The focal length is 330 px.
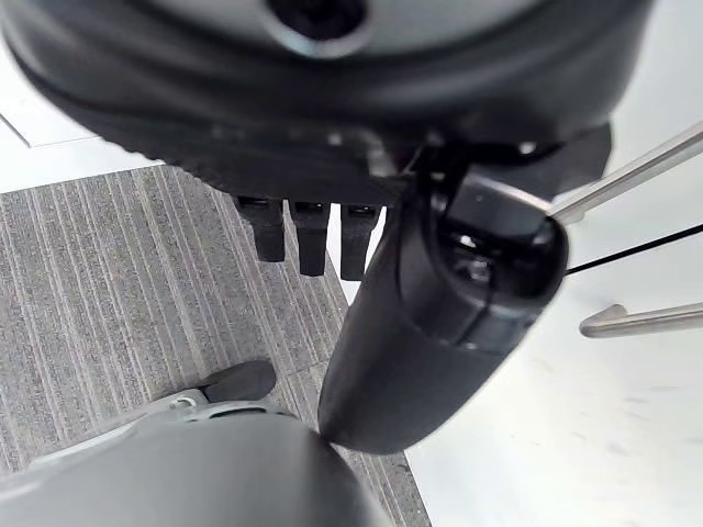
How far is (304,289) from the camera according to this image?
0.677 metres

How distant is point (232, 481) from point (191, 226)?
657 millimetres

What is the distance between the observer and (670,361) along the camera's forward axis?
15.4 centimetres

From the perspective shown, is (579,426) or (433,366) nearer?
(433,366)

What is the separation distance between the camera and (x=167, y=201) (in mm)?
647

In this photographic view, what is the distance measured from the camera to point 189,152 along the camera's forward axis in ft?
0.200

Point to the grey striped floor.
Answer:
[98,286]

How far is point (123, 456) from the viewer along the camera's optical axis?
9.6 cm

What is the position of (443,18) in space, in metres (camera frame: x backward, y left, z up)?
(-0.041, -0.009, 0.032)

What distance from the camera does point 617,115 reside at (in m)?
0.138

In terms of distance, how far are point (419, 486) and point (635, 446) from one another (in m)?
0.540

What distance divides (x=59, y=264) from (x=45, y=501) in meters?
0.673

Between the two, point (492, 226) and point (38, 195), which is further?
point (38, 195)

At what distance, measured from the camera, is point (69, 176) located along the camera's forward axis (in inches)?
23.49

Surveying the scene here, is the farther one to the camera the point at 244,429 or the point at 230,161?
the point at 244,429

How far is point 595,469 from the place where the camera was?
0.733 feet

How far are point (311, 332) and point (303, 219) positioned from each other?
561 mm

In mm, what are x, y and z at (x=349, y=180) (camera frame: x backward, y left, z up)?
(-69, 3, 20)
